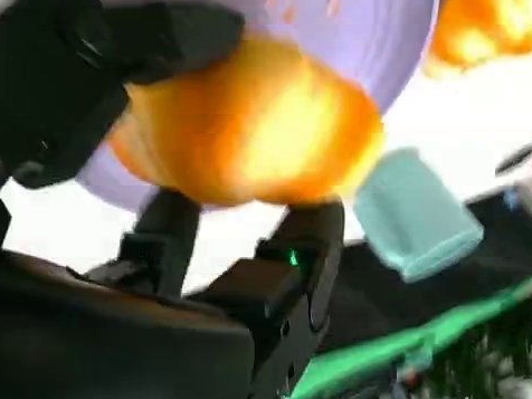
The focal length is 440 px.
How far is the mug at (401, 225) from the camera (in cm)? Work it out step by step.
Actual size ≈ 8.0 cm
Edges: (374, 250), (446, 187)
Size in the image = √((446 - 374)² + (250 - 187)²) = 96 px
Depth = focal length × actual size / size in the image = 440 × 8.0 / 96 = 36.7 cm
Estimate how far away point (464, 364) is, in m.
3.870
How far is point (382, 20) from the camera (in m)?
0.226
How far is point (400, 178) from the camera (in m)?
0.373
